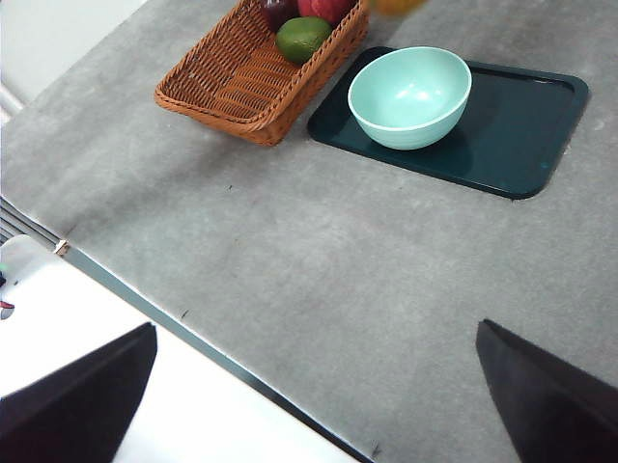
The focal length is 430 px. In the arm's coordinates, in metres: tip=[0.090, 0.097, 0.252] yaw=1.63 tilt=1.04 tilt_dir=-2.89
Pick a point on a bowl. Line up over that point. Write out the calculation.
Bowl: at (409, 97)
Going straight down, the gripper lands: below the picture
Offset right in the picture ≈ 0.041 m
Offset up in the picture ≈ 0.356 m
Picture right, in the arm's axes = (cos(yaw), sin(yaw)) = (cos(1.63), sin(1.63)) = (-0.059, 0.998)
Picture up, in the arm's axes = (-sin(yaw), cos(yaw)) = (-0.998, -0.059)
Move = offset right × picture right + offset up × picture up = 0.041 × (-0.059, 0.998) + 0.356 × (-0.998, -0.059) = (-0.358, 0.020) m
New position = tip + move = (0.090, 0.097) + (-0.358, 0.020) = (-0.268, 0.117) m
Length of the move = √((-0.358)² + 0.020²) = 0.359 m
Lined up to begin with (within 0.02 m)? 0.359 ≥ 0.02, so no
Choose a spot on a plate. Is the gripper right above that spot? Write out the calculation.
Plate: at (520, 126)
Going straight down, the gripper lands: below the picture
Offset right in the picture ≈ 0.141 m
Offset up in the picture ≈ 0.295 m
Picture right, in the arm's axes = (cos(yaw), sin(yaw)) = (cos(1.63), sin(1.63)) = (-0.059, 0.998)
Picture up, in the arm's axes = (-sin(yaw), cos(yaw)) = (-0.998, -0.059)
Move = offset right × picture right + offset up × picture up = 0.141 × (-0.059, 0.998) + 0.295 × (-0.998, -0.059) = (-0.303, 0.123) m
New position = tip + move = (0.090, 0.097) + (-0.303, 0.123) = (-0.213, 0.220) m
Length of the move = √((-0.303)² + 0.123²) = 0.327 m
Lined up (within 0.02 m)? 0.327 ≥ 0.02, so no
